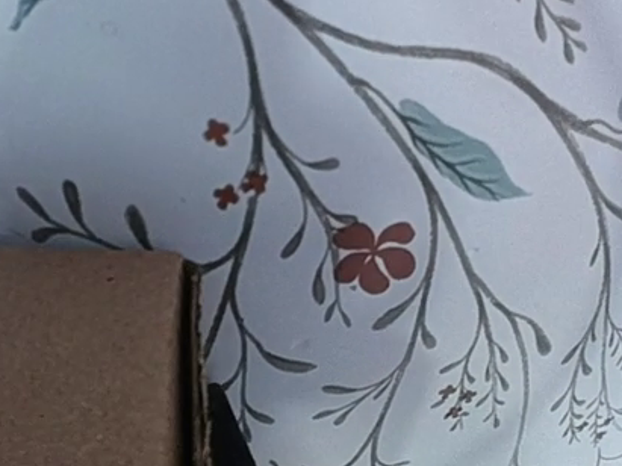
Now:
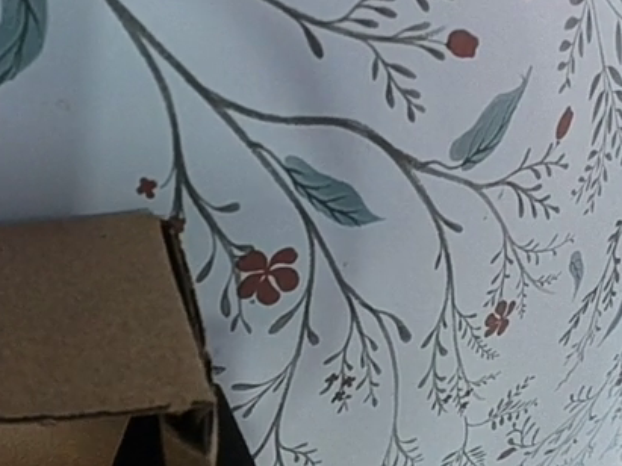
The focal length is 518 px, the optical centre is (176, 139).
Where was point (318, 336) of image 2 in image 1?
[435, 338]
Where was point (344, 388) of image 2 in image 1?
[461, 403]
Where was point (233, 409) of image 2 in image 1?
[321, 416]
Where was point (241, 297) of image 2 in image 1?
[339, 281]
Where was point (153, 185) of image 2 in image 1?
[225, 129]
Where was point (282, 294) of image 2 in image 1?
[392, 281]
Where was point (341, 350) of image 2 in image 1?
[462, 358]
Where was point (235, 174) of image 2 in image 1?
[332, 120]
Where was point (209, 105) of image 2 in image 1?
[295, 26]
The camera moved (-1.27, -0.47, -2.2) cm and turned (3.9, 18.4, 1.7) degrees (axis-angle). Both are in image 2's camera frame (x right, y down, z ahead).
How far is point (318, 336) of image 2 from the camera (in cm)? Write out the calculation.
Match in image 1: (435, 338)
Lens distortion: too large to triangulate
Estimated depth: about 11.5 cm
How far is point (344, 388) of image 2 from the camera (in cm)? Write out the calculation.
Match in image 1: (461, 403)
Lens distortion: too large to triangulate
Estimated depth: about 12.4 cm
